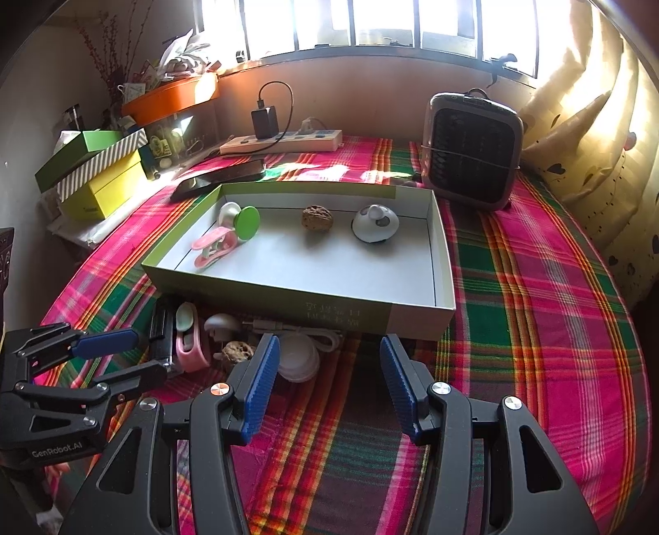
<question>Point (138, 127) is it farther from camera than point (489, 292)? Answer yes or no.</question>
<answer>yes</answer>
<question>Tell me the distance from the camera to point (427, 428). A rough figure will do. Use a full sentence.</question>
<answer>The estimated depth of point (427, 428) from the camera is 62 mm.</answer>
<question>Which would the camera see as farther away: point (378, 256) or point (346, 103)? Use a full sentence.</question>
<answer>Checking point (378, 256) against point (346, 103), the farther from the camera turns out to be point (346, 103).</answer>
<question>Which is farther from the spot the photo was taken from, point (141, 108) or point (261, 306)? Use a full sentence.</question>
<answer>Between point (141, 108) and point (261, 306), the greater distance from the camera belongs to point (141, 108).</answer>
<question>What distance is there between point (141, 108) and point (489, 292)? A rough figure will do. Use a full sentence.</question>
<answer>Taking depth into account, point (141, 108) and point (489, 292) are 757 mm apart.</answer>
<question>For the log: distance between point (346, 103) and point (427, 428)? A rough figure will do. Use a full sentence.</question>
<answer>The direct distance between point (346, 103) and point (427, 428) works out to 602 mm.</answer>
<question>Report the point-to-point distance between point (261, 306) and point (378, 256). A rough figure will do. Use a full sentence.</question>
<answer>A straight line from point (261, 306) to point (378, 256) would be 106 mm long.</answer>
